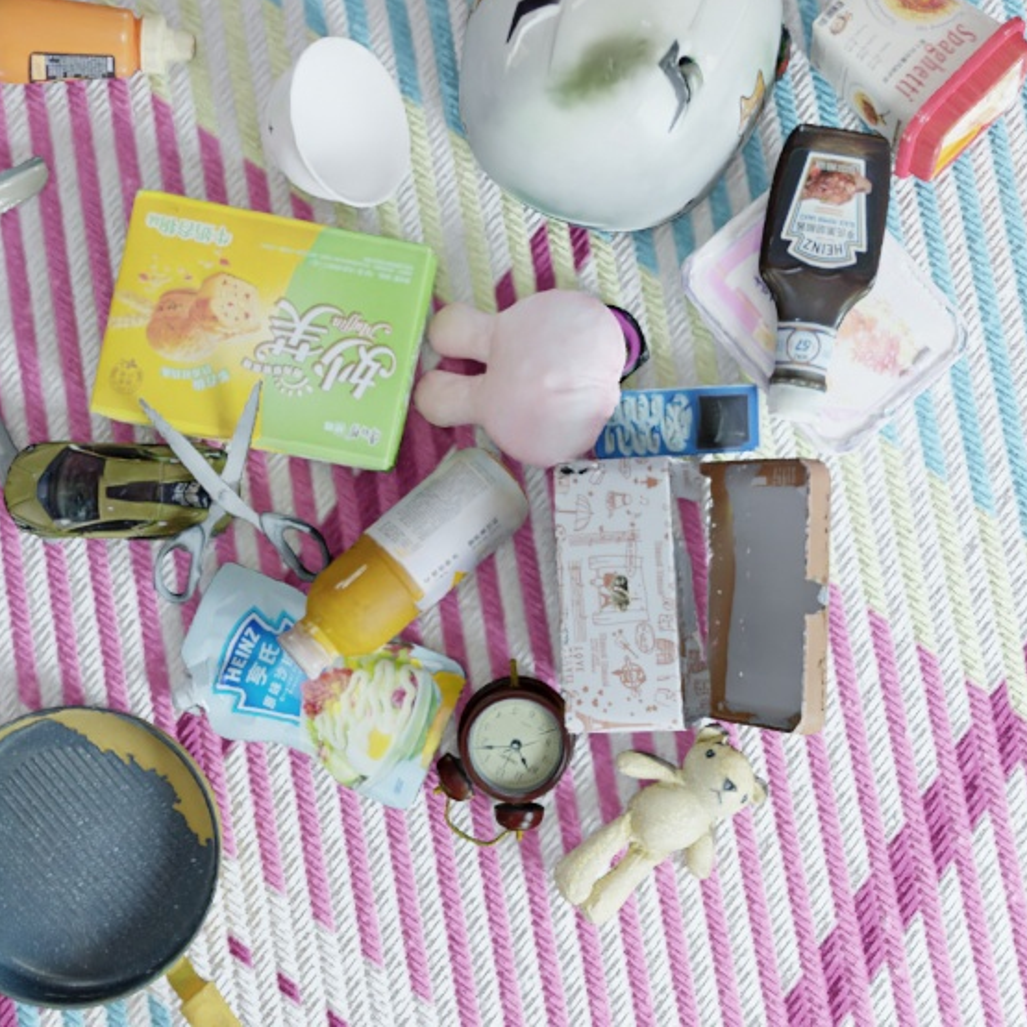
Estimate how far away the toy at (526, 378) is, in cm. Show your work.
Edge pixels: (418, 379), (623, 378)
True size ≈ 13.9 cm
Size in the image = sqrt((623 - 418)^2 + (379 - 378)^2) = 205 px
Focal length ≈ 1700 px
Distance from the camera = focal length * true size / size in the image = 1700 * 13.9 / 205 = 115.3 cm
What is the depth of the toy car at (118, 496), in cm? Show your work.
Edge pixels: (1, 496), (211, 499)
True size ≈ 14.3 cm
Size in the image = sqrt((211 - 1)^2 + (499 - 496)^2) = 210 px
Distance from the camera = focal length * true size / size in the image = 1700 * 14.3 / 210 = 115.8 cm
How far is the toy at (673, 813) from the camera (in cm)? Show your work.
Edge pixels: (724, 732), (585, 917)
True size ≈ 15.5 cm
Size in the image = sqrt((724 - 585)^2 + (917 - 732)^2) = 231 px
Distance from the camera = focal length * true size / size in the image = 1700 * 15.5 / 231 = 114.1 cm
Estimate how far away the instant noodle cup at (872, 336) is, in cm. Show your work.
Edge pixels: (742, 210), (910, 400)
True size ≈ 17.6 cm
Size in the image = sqrt((910 - 742)^2 + (400 - 210)^2) = 254 px
Distance from the camera = focal length * true size / size in the image = 1700 * 17.6 / 254 = 117.8 cm
